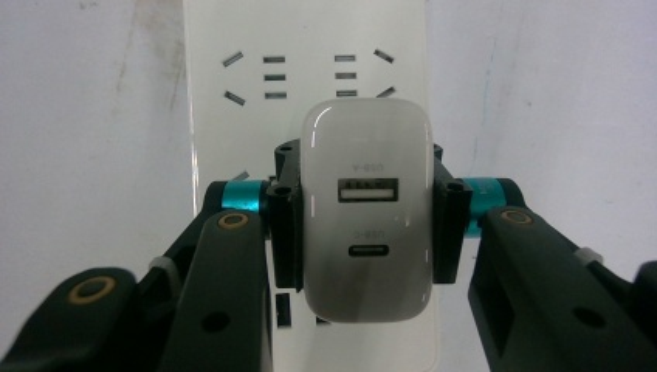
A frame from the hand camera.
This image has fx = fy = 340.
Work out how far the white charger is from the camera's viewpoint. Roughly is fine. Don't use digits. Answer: Nine centimetres
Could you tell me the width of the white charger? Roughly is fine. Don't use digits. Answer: Three centimetres
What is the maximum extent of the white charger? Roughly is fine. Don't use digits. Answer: Six centimetres
